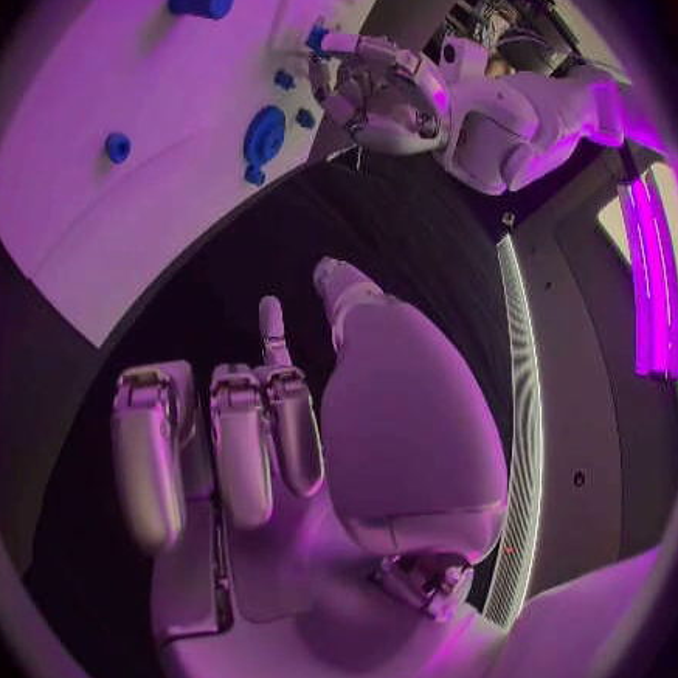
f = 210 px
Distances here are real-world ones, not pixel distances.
(1) Determine the distance from the spot at pixel column 292, row 121 to the spot at pixel column 377, row 165. Round it. Say it as you would aloud.
Solution: fifty inches
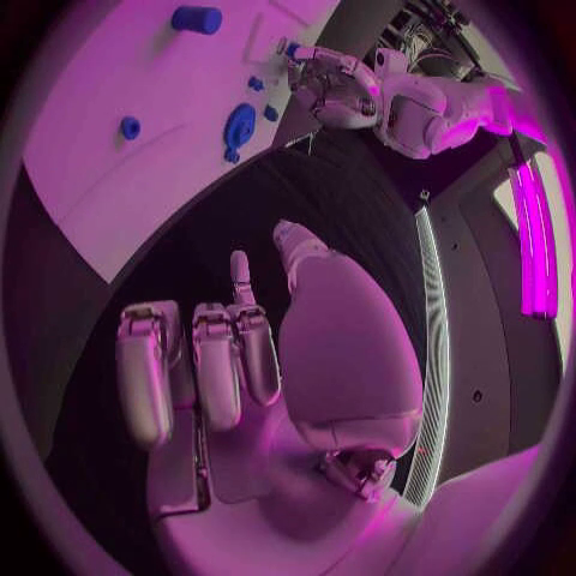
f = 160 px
(2) Determine the distance from the spot at pixel column 351, row 233 to the spot at pixel column 171, row 207. Round it. Say it as you would aloud.
Solution: forty-one inches
